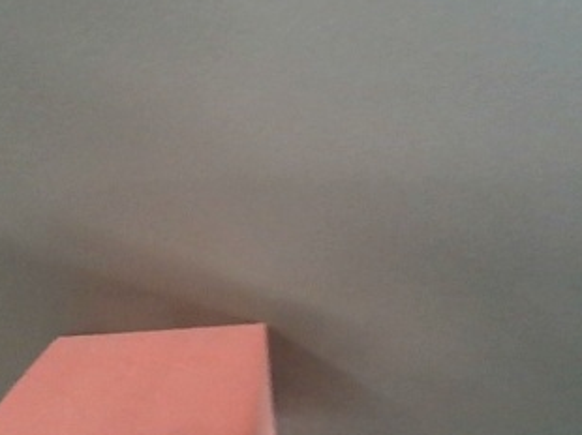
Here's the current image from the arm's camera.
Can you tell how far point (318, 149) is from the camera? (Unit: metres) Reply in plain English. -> The distance from the camera to point (318, 149) is 0.177 m.
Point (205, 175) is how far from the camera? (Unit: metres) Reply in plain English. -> The photo places point (205, 175) at a depth of 0.180 m.
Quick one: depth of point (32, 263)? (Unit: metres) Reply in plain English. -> From where the picture was taken, point (32, 263) is about 0.191 m away.
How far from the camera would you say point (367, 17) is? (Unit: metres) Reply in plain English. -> Point (367, 17) is at a depth of 0.165 m.
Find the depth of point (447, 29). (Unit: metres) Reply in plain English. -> Relative to the camera, point (447, 29) sits at a depth of 0.165 m.
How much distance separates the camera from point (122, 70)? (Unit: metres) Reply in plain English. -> Point (122, 70) appears at a camera distance of 0.171 m.
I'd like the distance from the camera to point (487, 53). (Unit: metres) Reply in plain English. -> Relative to the camera, point (487, 53) sits at a depth of 0.167 m.
